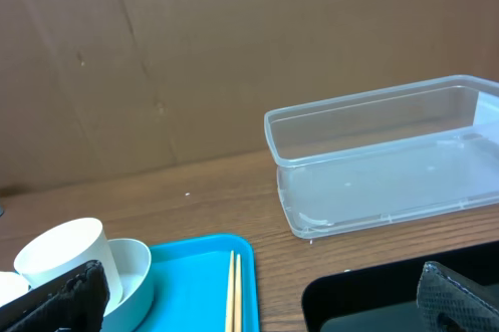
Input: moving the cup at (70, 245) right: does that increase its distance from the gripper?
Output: No
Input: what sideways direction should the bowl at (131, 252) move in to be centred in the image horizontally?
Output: Right
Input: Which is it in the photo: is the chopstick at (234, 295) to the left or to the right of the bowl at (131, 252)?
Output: Right
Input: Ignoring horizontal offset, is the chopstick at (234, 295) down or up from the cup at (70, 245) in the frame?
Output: Down
